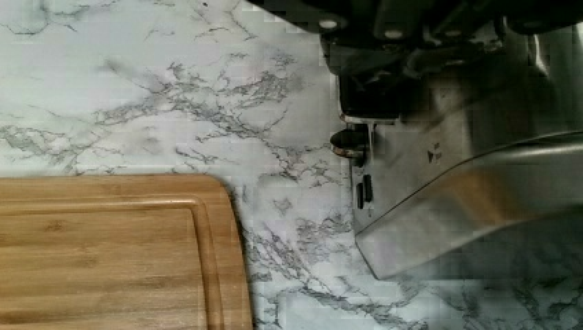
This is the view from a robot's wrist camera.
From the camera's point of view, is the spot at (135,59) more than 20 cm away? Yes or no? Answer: Yes
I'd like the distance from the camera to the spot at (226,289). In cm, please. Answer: 25.8 cm
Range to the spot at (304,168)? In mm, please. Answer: 310 mm
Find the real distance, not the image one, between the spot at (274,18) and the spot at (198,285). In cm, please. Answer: 21.9 cm
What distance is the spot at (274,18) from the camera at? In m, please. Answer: 0.352 m
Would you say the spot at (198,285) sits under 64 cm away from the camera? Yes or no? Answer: Yes
